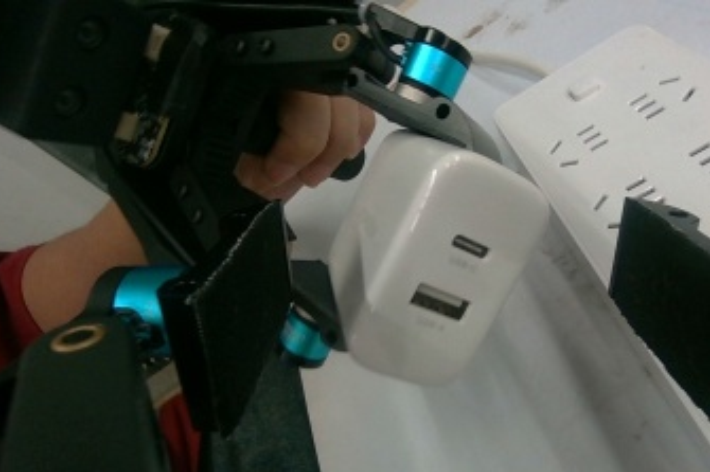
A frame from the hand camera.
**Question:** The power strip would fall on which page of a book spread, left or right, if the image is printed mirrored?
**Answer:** Left

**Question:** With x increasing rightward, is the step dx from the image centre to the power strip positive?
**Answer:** Yes

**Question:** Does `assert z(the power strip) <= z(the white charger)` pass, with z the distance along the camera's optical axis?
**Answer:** No

